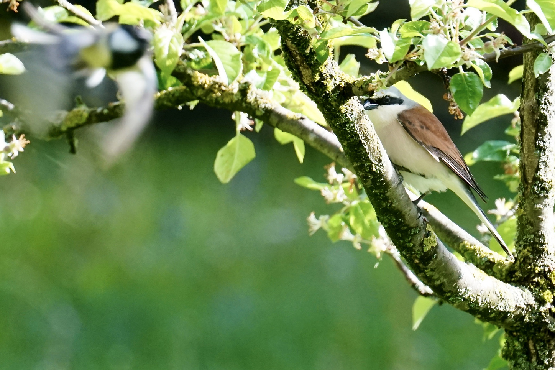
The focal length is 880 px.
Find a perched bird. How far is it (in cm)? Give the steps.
Pixel: (423, 151)
Endpoints: (374, 95), (511, 257)
Span in pixels = √((511 - 374)² + (257 - 95)²) = 212 px
Physical span ≈ 19.7 cm
Distance = focal length · physical span / span in pixels = 880 · 19.7 / 212 = 81.8 cm
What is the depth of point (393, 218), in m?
0.59
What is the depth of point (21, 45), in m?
0.67
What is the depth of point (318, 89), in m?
0.54
